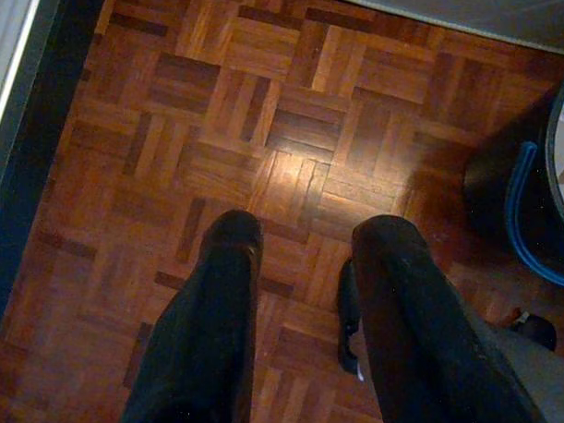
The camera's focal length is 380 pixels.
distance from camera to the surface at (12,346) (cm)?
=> 69.5 centimeters from the camera.
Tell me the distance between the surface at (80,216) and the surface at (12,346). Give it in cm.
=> They're about 27.7 centimeters apart.
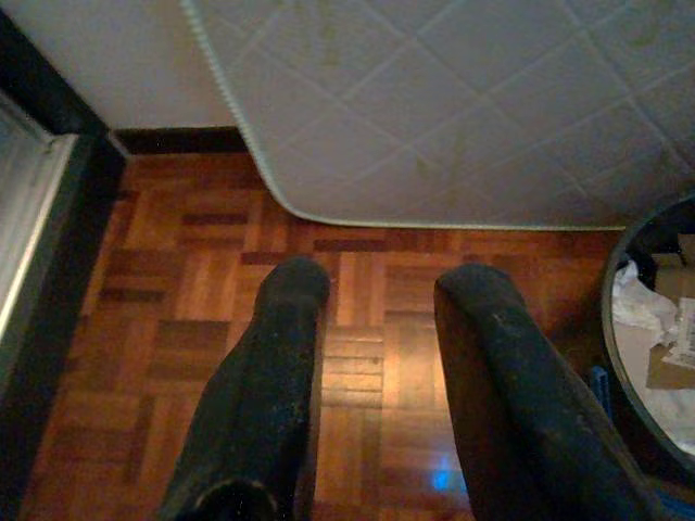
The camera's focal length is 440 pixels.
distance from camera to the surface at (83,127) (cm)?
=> 75.3 centimeters from the camera.
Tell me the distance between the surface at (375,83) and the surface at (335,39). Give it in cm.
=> They're about 6.4 centimeters apart.
